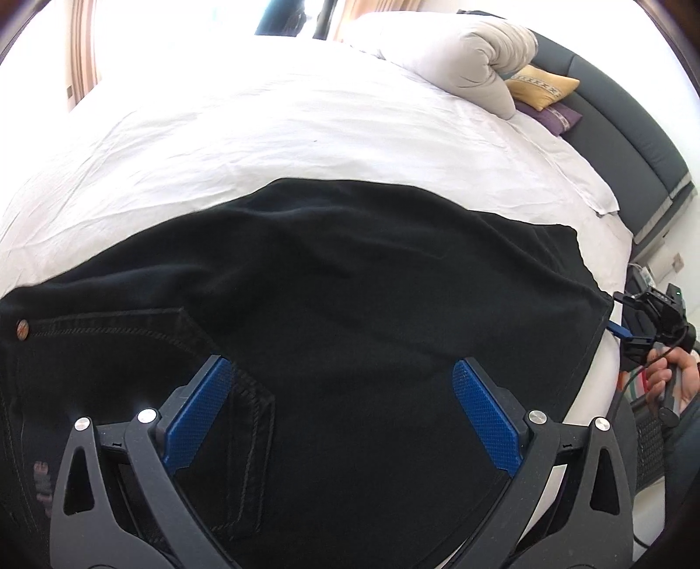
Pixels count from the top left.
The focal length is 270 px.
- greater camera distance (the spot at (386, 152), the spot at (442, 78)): The spot at (442, 78).
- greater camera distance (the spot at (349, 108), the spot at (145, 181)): The spot at (349, 108).
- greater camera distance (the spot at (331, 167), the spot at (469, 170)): The spot at (469, 170).
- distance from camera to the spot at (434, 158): 38.9cm.
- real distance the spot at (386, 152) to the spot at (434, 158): 9.8cm.
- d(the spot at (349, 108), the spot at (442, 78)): 74.7cm.
